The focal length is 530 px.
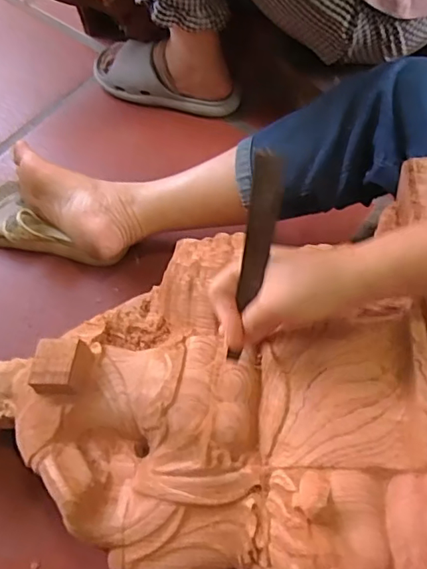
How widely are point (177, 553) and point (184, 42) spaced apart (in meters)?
0.590

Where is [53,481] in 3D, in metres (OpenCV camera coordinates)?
(-0.124, 0.152, 0.428)

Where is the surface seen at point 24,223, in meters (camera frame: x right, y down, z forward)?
(-0.236, -0.078, 0.658)

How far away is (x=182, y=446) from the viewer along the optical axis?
42.2cm

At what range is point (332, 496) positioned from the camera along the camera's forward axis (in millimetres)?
363

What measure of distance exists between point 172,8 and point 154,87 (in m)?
0.159

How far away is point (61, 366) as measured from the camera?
0.456m

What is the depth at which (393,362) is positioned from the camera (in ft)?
1.283

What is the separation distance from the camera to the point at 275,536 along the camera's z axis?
38.0cm

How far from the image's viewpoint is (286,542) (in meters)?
0.370

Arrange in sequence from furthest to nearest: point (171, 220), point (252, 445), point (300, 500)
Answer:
point (171, 220) → point (252, 445) → point (300, 500)

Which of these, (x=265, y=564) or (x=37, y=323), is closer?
(x=265, y=564)

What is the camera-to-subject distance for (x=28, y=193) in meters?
0.653

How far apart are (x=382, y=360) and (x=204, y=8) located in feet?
1.575

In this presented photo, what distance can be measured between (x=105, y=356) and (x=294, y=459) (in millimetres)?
198

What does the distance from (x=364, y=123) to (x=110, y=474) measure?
40.3 cm

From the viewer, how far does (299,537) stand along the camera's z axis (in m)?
0.366

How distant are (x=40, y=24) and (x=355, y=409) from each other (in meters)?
0.859

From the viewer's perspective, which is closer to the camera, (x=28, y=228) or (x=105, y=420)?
(x=105, y=420)

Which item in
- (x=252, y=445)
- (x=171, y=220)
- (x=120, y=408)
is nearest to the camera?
(x=252, y=445)

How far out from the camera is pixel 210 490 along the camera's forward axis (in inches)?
16.29

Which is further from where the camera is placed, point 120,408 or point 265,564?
point 120,408

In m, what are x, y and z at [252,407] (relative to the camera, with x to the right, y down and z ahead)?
(0.030, 0.093, 0.416)
